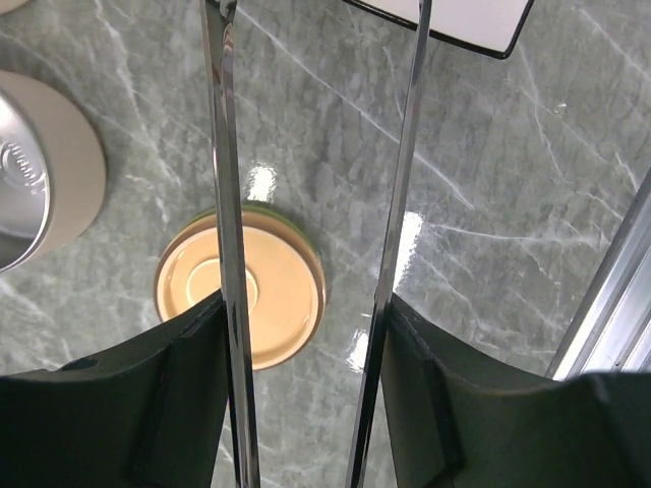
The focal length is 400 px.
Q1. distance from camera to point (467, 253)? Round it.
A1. It's about 28 centimetres away.

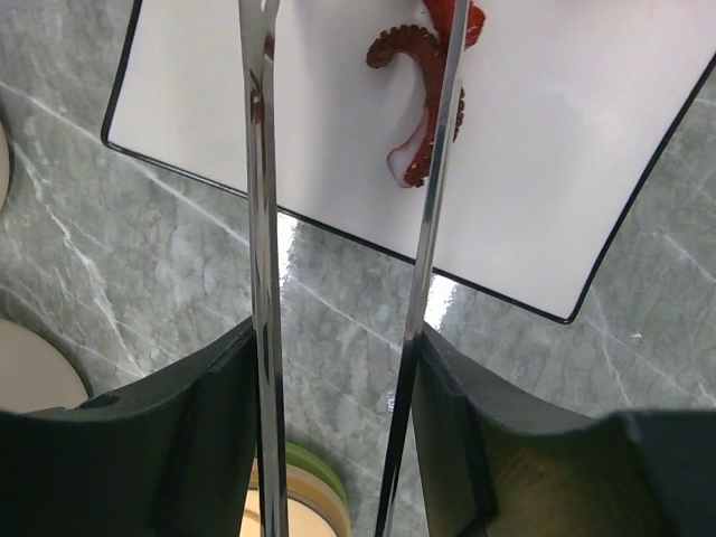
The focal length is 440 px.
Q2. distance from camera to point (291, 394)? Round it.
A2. It's about 24 centimetres away.

